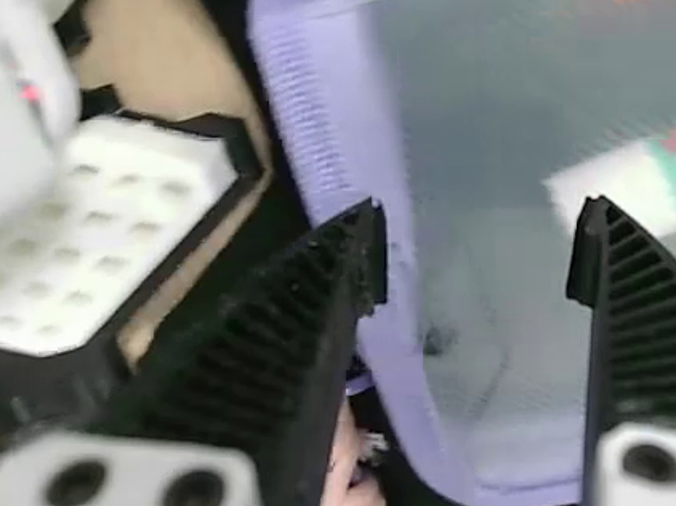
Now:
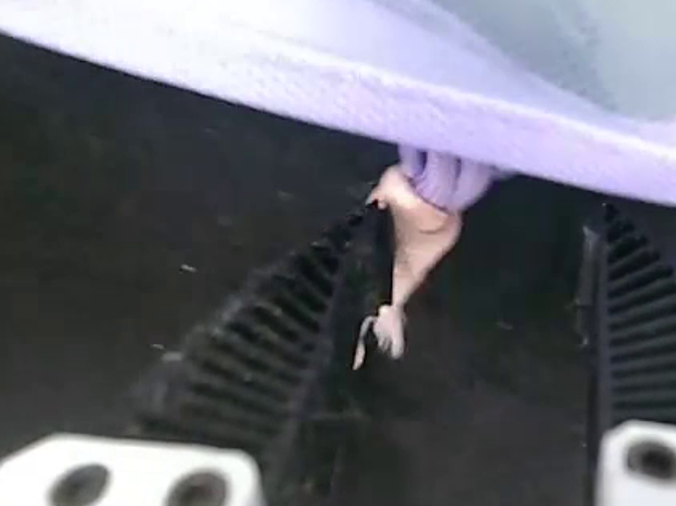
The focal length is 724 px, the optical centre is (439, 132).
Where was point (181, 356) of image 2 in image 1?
on the gripper
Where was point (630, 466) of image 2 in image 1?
on the gripper
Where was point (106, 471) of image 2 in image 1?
on the gripper
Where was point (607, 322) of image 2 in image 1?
on the gripper
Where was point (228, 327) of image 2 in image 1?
on the gripper
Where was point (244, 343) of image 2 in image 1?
on the gripper
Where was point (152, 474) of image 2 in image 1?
on the gripper
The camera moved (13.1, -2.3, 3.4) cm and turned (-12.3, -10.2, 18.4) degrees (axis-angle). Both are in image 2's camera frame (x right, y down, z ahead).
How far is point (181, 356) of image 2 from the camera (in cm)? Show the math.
In image 1: it moves with the camera, so can't triangulate
Estimated depth ≈ 9.3 cm
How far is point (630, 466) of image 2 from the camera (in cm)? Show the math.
In image 1: it moves with the camera, so can't triangulate
Estimated depth ≈ 7.7 cm
